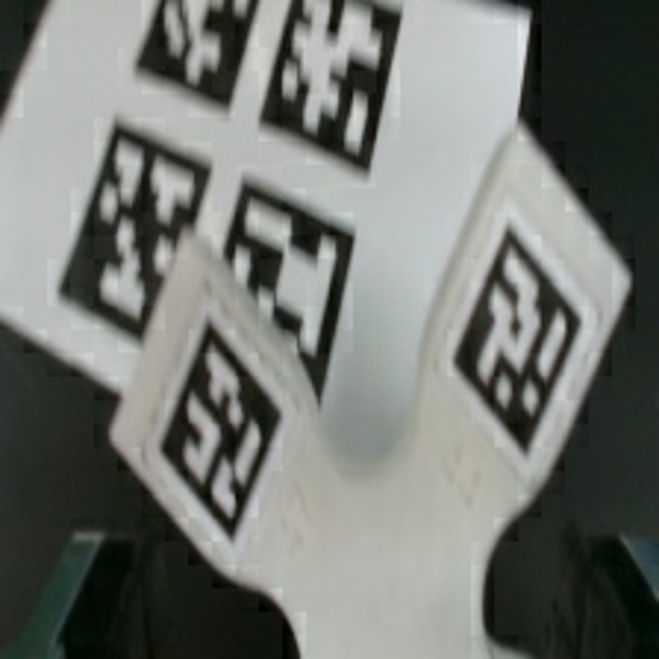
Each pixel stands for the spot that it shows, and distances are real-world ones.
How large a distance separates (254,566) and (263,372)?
0.025 m

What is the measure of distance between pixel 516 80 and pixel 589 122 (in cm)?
2.8

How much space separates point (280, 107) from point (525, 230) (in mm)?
114

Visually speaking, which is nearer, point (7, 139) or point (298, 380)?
point (298, 380)

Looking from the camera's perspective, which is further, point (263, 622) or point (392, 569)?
point (263, 622)

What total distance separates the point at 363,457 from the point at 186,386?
6.5 cm

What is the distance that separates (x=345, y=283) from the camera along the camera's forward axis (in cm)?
16.8

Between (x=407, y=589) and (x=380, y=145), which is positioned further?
(x=380, y=145)

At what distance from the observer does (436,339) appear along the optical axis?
104 mm

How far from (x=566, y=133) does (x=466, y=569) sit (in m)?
0.113

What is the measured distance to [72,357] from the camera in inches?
6.85

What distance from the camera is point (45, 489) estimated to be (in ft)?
0.535

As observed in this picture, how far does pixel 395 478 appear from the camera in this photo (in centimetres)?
10.5

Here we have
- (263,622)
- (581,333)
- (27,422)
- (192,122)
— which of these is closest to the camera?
(581,333)

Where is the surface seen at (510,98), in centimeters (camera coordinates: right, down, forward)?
(6.7, -4.9, 17.8)

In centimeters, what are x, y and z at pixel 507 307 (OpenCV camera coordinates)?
(3.8, -0.2, 10.2)

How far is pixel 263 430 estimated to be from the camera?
10.6 cm

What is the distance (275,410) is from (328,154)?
0.090 meters

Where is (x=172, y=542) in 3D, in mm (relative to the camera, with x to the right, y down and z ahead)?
(-54, 41, 154)

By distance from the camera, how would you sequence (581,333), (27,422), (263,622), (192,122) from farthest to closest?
(192,122) → (27,422) → (263,622) → (581,333)

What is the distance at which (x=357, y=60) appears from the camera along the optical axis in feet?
0.623

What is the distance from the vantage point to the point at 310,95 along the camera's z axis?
188 mm

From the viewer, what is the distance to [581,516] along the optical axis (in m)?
0.142
